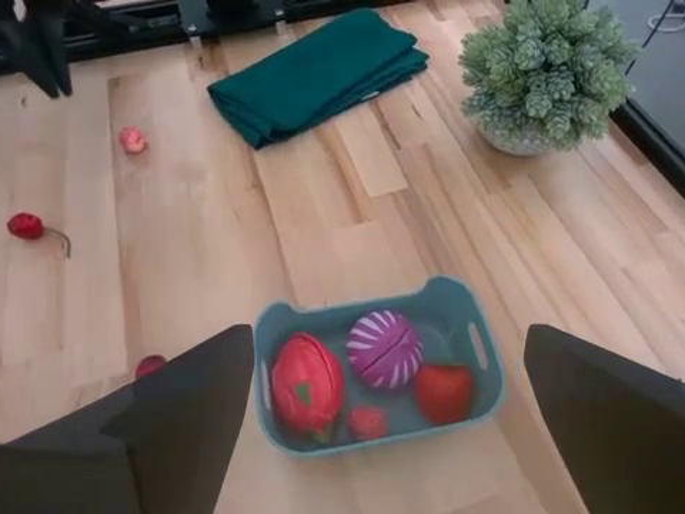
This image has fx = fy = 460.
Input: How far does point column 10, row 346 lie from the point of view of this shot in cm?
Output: ~36.5 centimeters
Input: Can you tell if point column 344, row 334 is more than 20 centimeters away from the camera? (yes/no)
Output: yes
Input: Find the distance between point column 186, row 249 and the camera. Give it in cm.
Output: ~41.2 centimeters
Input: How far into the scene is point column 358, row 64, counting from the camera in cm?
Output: ~52.5 centimeters
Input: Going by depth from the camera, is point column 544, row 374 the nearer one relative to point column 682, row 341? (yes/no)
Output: yes
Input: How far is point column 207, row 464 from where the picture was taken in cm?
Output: ~8.1 centimeters
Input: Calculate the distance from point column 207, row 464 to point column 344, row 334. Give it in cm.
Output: ~27.4 centimeters
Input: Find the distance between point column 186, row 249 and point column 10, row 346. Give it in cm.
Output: ~15.2 centimeters
